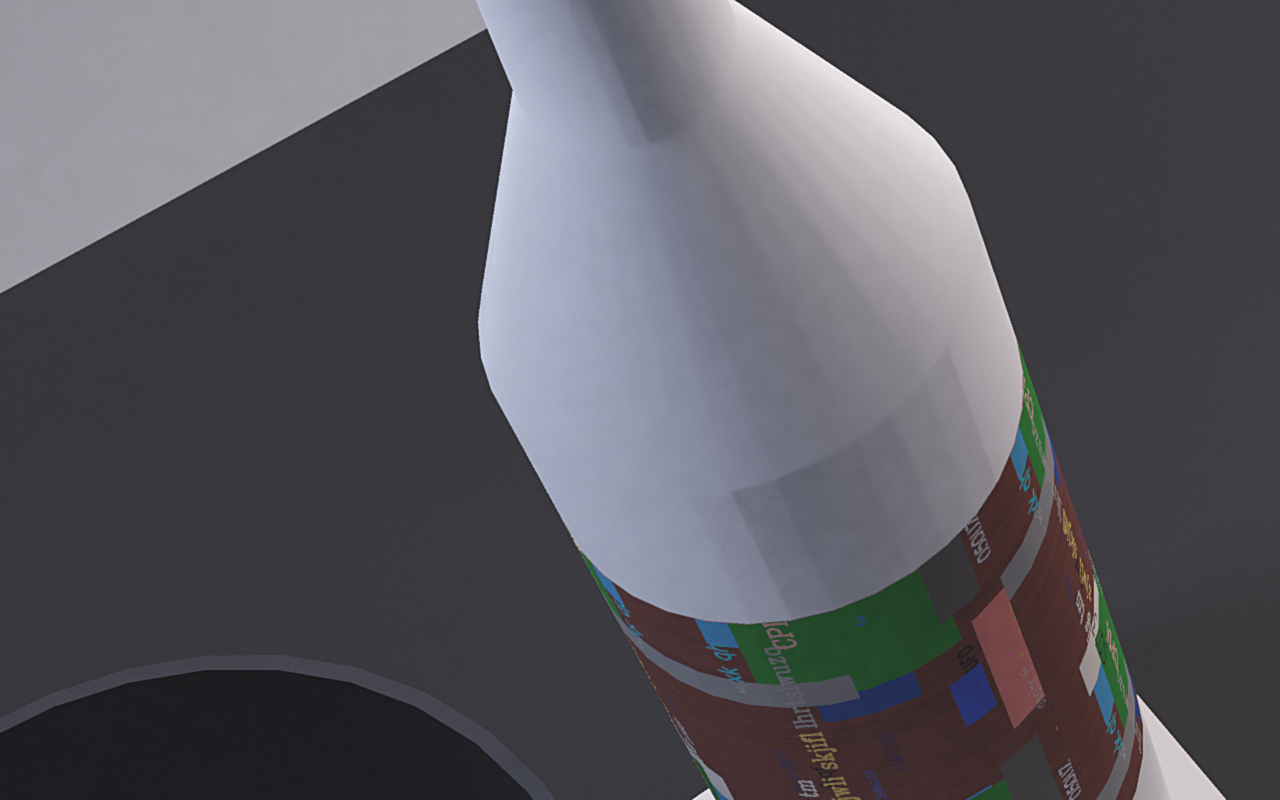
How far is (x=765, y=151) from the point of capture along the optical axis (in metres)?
0.49

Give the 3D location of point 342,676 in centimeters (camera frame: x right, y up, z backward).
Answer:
(-5.2, -4.8, -62.1)

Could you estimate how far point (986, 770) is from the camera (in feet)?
1.91

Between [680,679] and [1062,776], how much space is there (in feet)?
0.24

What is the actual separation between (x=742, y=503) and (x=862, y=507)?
1.9 centimetres

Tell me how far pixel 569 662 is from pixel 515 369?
0.22 meters

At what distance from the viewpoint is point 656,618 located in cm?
54.8

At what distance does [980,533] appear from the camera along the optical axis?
0.54 metres

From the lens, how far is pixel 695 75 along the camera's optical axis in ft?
1.56

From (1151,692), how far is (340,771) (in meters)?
0.16

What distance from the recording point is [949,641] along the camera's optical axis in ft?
1.81

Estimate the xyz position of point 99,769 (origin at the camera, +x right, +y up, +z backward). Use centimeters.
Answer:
(-9.8, -6.7, -65.2)

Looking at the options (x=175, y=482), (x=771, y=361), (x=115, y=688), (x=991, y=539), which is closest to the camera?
(x=771, y=361)

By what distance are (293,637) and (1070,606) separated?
0.23m

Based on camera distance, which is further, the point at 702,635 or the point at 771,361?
the point at 702,635

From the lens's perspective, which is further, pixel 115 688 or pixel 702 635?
pixel 115 688

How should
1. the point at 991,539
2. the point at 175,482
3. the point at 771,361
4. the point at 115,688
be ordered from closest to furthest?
the point at 771,361, the point at 991,539, the point at 115,688, the point at 175,482

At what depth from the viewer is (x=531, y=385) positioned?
51.5cm

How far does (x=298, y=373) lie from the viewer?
2.603 ft

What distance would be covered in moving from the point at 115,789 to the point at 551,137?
0.22 m

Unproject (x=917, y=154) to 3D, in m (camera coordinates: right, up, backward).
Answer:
(0.040, 0.035, -0.518)

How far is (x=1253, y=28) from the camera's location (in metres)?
0.77
